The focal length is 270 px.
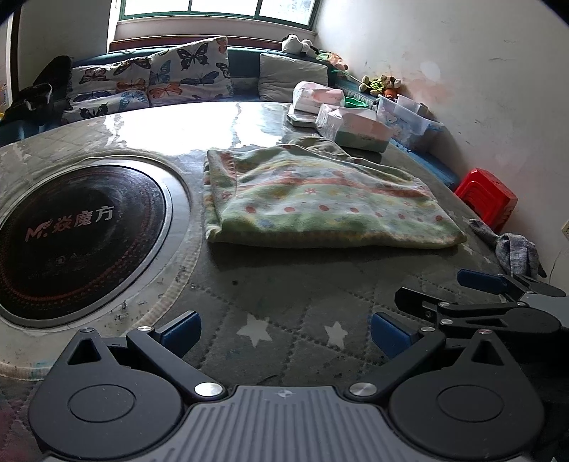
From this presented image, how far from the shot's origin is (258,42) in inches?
72.33

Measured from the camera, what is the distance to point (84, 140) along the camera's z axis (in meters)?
0.315

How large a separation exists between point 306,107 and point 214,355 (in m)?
0.568

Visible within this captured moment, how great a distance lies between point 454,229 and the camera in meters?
0.293

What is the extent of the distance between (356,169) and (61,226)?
37.0cm

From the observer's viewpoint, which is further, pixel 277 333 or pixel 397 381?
pixel 277 333

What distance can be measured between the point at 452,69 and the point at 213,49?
1648 millimetres

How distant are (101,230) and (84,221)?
2.9 centimetres

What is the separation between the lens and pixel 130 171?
280mm

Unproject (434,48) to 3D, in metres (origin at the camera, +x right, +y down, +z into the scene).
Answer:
(1.058, -1.451, 1.256)

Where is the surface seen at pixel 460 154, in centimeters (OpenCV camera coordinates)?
(116.0, -64.6, 140.7)

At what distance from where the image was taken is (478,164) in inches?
51.53

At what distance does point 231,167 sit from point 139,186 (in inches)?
4.33

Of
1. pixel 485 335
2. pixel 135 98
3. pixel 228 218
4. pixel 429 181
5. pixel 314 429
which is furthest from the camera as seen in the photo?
pixel 135 98

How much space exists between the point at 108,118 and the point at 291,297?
50.1 cm

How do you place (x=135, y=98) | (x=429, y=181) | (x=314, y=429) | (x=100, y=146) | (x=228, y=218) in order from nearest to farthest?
(x=314, y=429), (x=228, y=218), (x=100, y=146), (x=429, y=181), (x=135, y=98)

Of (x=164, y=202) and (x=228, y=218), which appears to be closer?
(x=228, y=218)

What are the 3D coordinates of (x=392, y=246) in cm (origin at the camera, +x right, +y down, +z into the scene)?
(11.0, -0.5, 26.1)

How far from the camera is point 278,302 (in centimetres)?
19.8

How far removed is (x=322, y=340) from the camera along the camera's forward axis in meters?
0.182

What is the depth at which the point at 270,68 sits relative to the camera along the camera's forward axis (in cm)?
167.0

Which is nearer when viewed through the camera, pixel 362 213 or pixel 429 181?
pixel 362 213

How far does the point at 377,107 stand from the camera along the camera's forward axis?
162.2 centimetres
